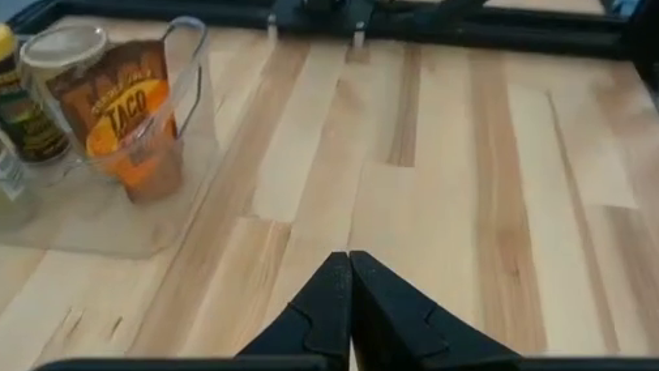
| range to point 628,268 | 30.2 cm |
| point 43,11 range from camera | 54.4 cm |
| distance camera to point 212,280 | 29.2 cm |
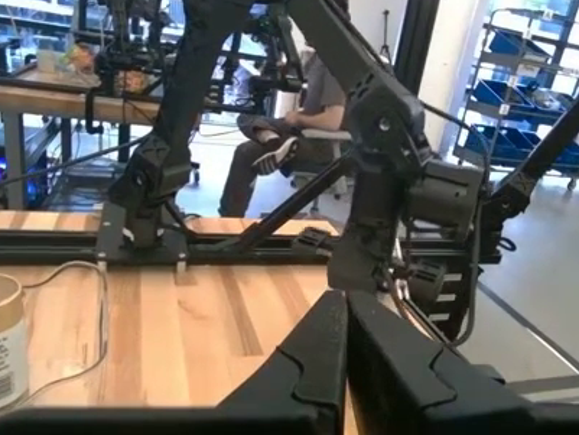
| range to point 3,218 | 75.7 cm |
| point 377,307 range from camera | 9.4 cm |
| distance camera to point 490,74 | 447.6 cm |
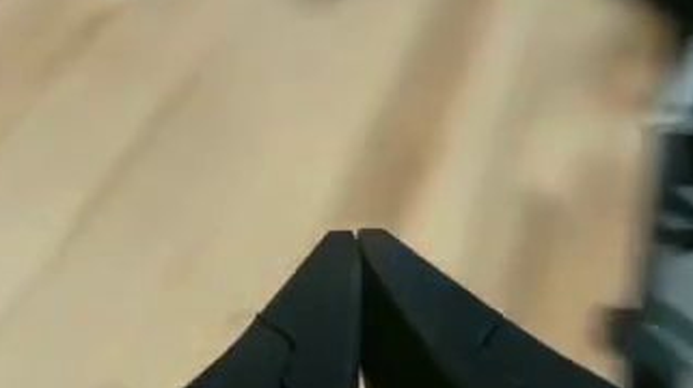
| range to point 571,244 | 41.1 cm |
| point 173,87 range from camera | 32.2 cm |
| distance camera to point 55,182 | 27.9 cm |
